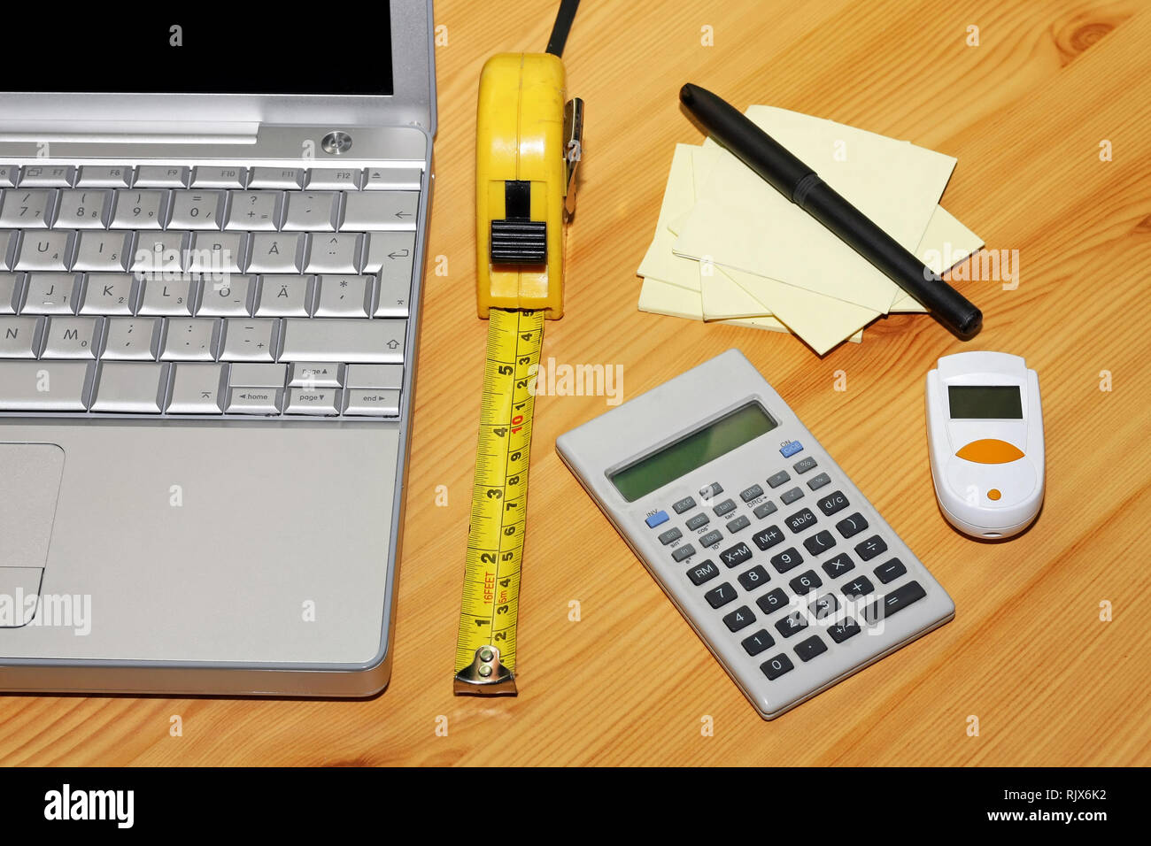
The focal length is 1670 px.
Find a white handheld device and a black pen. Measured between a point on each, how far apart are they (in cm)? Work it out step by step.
White handheld device: pixel (986, 442), depth ≈ 62.1 cm
Black pen: pixel (831, 210), depth ≈ 67.5 cm
Gap across the image ≈ 10.5 cm
Depth gap = 67.5 - 62.1 = 5.4 cm
Total distance = sqrt(gap across the image^2 + depth gap^2) = sqrt(10.5^2 + 5.4^2) = 11.8 cm
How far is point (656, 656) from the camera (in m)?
0.611
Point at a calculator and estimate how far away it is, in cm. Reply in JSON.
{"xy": [753, 533], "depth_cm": 60.9}
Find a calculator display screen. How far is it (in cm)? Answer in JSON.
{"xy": [691, 451], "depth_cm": 63.2}
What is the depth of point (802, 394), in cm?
65.8
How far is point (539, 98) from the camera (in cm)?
64.5
